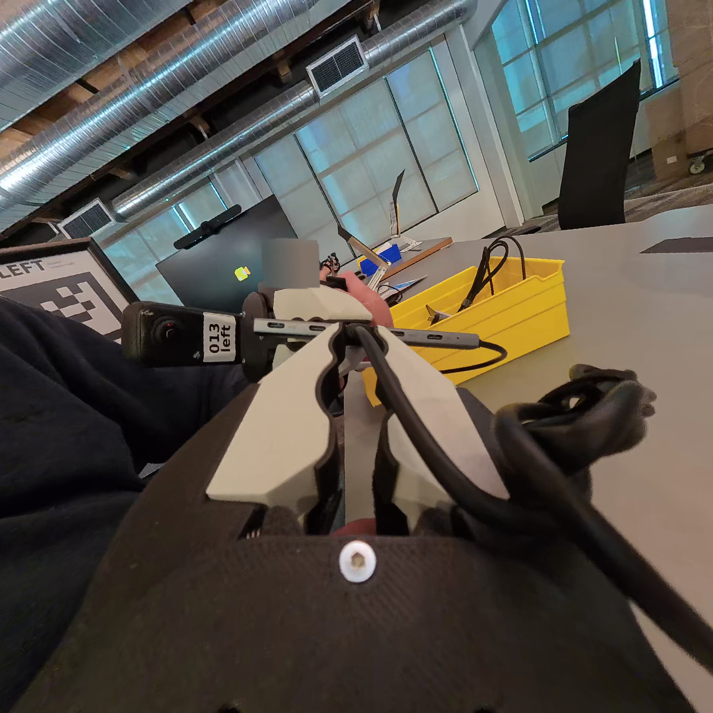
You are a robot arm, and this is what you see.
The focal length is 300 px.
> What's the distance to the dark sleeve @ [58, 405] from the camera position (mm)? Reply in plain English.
The range from the camera to the dark sleeve @ [58, 405] is 275 millimeters.
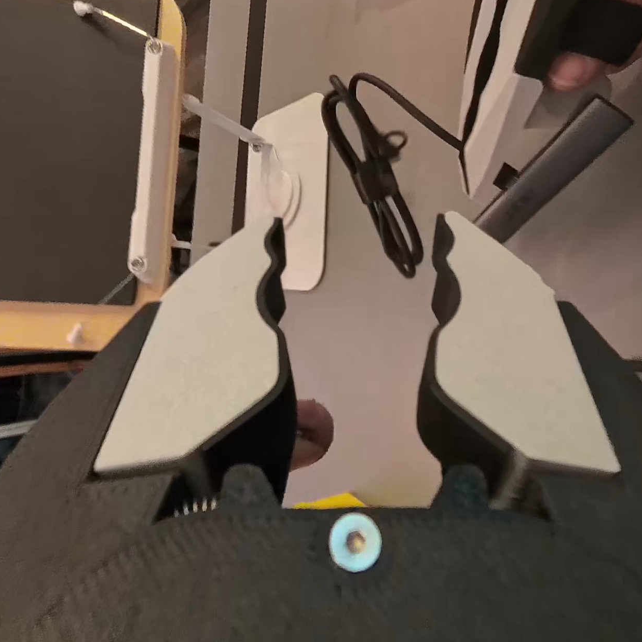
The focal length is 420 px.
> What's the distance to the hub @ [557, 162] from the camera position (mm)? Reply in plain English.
The range from the camera to the hub @ [557, 162] is 177 millimeters.
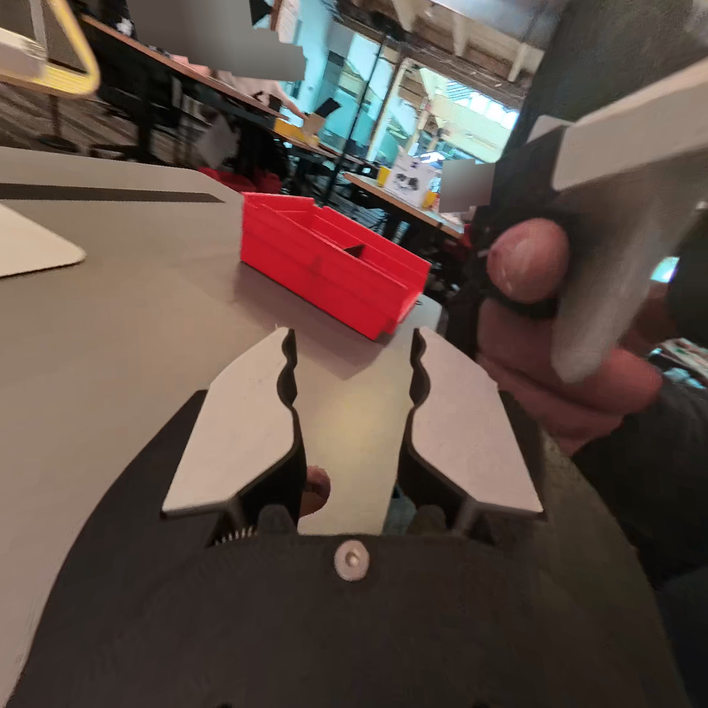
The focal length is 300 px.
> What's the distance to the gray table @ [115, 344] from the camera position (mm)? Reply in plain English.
The range from the camera to the gray table @ [115, 344] is 270 millimeters.
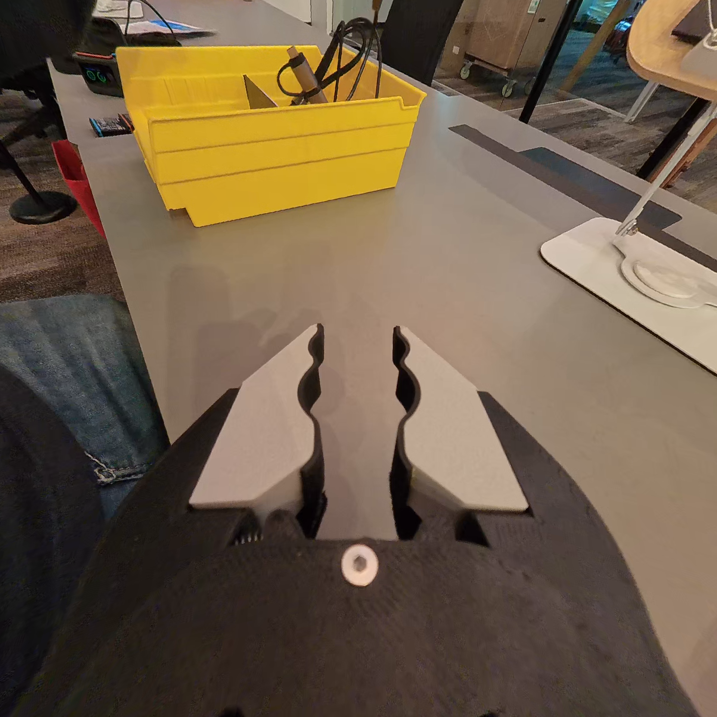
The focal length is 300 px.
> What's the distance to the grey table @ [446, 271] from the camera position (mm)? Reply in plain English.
The range from the camera to the grey table @ [446, 271] is 322 millimeters.
